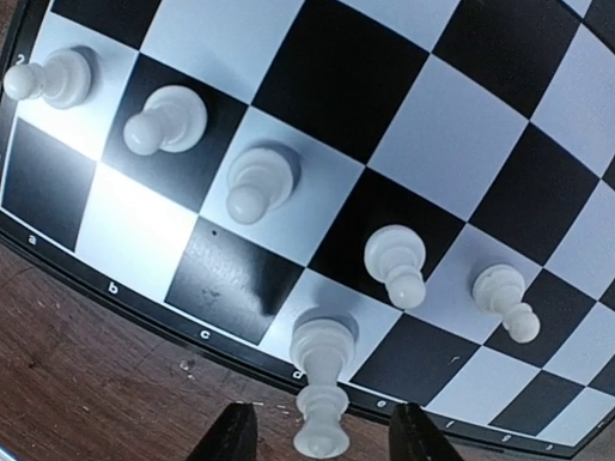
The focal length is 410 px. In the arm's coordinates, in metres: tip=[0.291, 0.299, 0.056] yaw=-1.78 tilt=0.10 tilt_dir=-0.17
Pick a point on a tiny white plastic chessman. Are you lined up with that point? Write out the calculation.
Tiny white plastic chessman: at (499, 285)
Going straight down, the gripper lands at: (322, 425)
Offset right in the image ~ 0.049 m
Offset up in the image ~ 0.027 m
Image right, in the arm's axes = (cos(yaw), sin(yaw)) = (cos(-1.78), sin(-1.78)) = (-0.208, -0.978)
Image up, in the arm's axes = (-sin(yaw), cos(yaw)) = (0.978, -0.208)
Move = offset right * image right + offset up * image up = 0.049 * (-0.208, -0.978) + 0.027 * (0.978, -0.208) = (0.016, -0.054) m
Target = tip + move = (0.291, 0.299) + (0.016, -0.054) = (0.307, 0.245) m
Distance to move = sqrt(0.016**2 + (-0.054)**2) = 0.056 m
Lined up (within 0.02 m)? 0.056 >= 0.02, so no
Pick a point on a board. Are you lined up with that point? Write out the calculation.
Board: at (473, 85)
Going straight down, the gripper lands at: (322, 425)
Offset right in the image ~ 0.038 m
Offset up in the image ~ 0.080 m
Image right, in the arm's axes = (cos(yaw), sin(yaw)) = (cos(-1.78), sin(-1.78)) = (-0.208, -0.978)
Image up, in the arm's axes = (-sin(yaw), cos(yaw)) = (0.978, -0.208)
Move = offset right * image right + offset up * image up = 0.038 * (-0.208, -0.978) + 0.080 * (0.978, -0.208) = (0.070, -0.054) m
Target = tip + move = (0.291, 0.299) + (0.070, -0.054) = (0.361, 0.245) m
Distance to move = sqrt(0.070**2 + (-0.054)**2) = 0.088 m
Lined up (within 0.02 m)? 0.088 >= 0.02, so no
